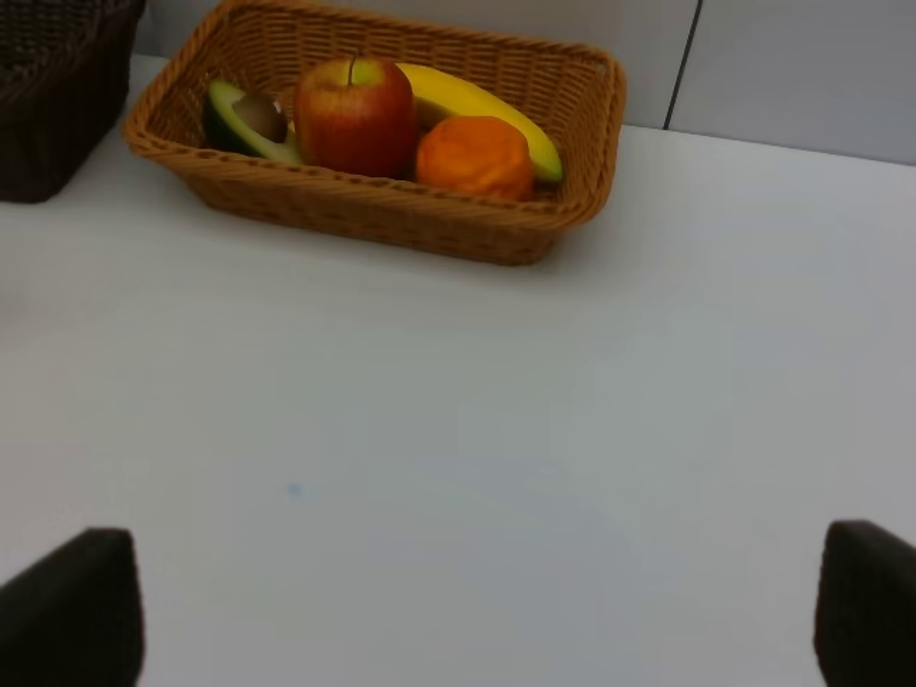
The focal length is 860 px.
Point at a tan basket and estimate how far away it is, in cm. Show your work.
Location: (374, 221)
Endpoints: (145, 90), (614, 166)
Apparent span = √((614 − 145)² + (166 − 90)²) = 475 px
True span ≈ 29.5 cm
Distance from the camera = focal length × true span / apparent span = 860 × 29.5 / 475 = 53.4 cm
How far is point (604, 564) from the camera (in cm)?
41.9
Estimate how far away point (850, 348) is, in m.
0.527
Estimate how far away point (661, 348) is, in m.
0.519
